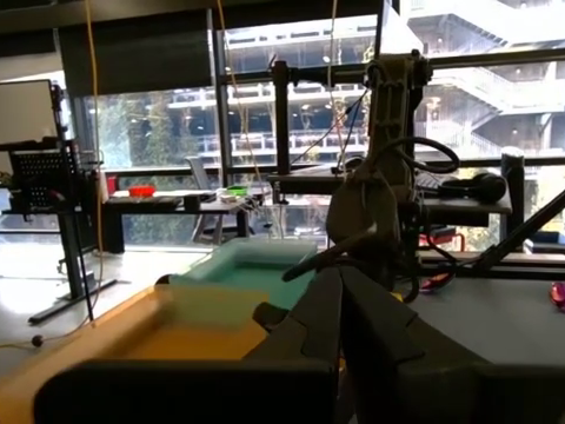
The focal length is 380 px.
For this image, is pixel x=204, y=295 less than 1 m away from the camera? Answer yes or no.

yes

Estimate how far from the lens pixel x=484, y=87 is.

The depth at pixel x=484, y=87 is 2.89 m.

Distance, pixel x=194, y=147 to pixel x=484, y=87?

The actual distance between pixel x=194, y=147 and pixel x=484, y=87 is close to 2.51 m.

Can you measure pixel x=264, y=226 to pixel x=85, y=17?

distance from pixel x=264, y=226 to pixel x=85, y=17 is roughly 2.65 m

